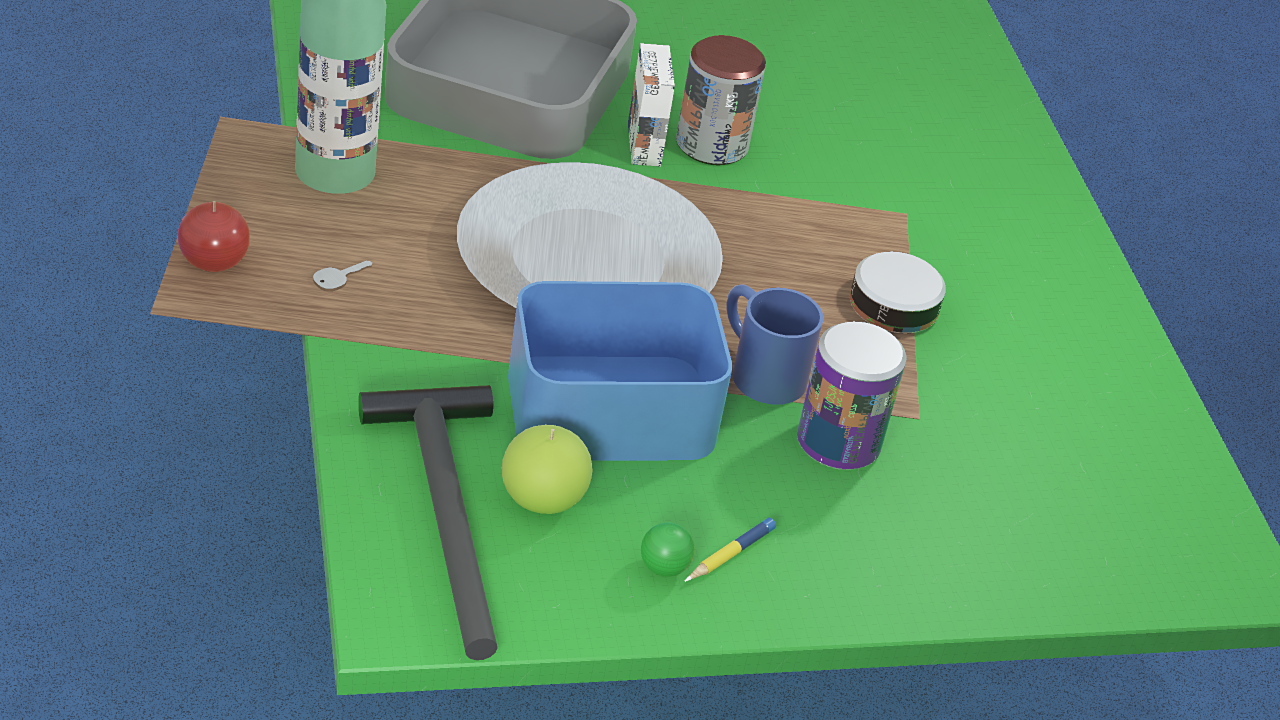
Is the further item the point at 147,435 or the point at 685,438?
the point at 147,435

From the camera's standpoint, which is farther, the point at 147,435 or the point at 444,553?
the point at 147,435

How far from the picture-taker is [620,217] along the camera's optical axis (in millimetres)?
2083

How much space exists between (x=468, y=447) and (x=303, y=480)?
2.746 feet

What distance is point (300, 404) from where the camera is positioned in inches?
106.95

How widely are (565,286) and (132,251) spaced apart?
1.195 meters

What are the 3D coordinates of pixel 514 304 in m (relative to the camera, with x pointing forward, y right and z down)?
(1.941, -0.111, -0.049)

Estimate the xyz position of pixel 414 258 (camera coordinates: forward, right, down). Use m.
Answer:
(2.002, -0.206, -0.093)

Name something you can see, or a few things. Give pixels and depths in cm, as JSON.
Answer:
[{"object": "can", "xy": [897, 292], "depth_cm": 200.2}, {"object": "hammer", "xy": [445, 491], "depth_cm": 174.7}]

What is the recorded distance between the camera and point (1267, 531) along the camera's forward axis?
1879mm

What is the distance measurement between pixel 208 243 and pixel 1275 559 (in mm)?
956

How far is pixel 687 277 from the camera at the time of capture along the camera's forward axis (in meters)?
2.015

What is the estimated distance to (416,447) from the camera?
1.817 metres

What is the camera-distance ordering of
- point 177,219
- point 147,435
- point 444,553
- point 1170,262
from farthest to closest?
point 1170,262 → point 177,219 → point 147,435 → point 444,553

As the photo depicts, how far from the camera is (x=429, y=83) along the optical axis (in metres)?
2.131

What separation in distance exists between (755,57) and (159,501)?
0.923 m

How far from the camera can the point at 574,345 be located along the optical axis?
6.285 ft

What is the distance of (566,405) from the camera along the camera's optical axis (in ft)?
5.859
